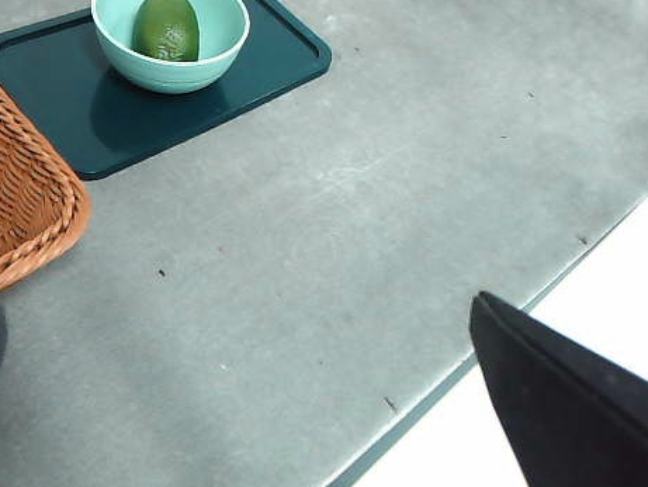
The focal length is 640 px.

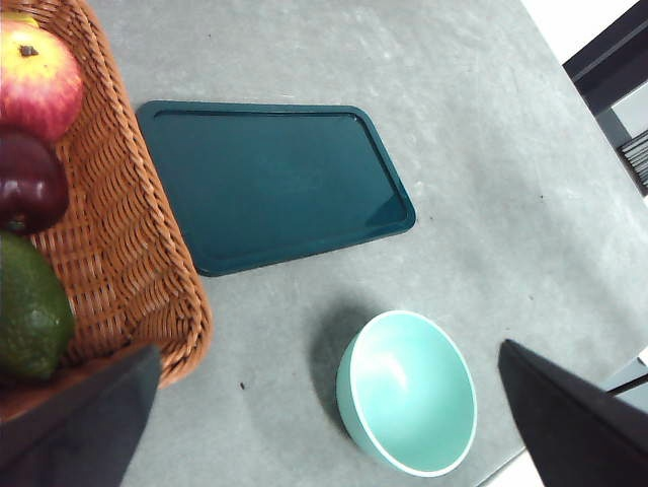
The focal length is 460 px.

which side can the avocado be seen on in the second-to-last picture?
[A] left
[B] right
[A]
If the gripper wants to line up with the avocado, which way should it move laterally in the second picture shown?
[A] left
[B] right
[A]
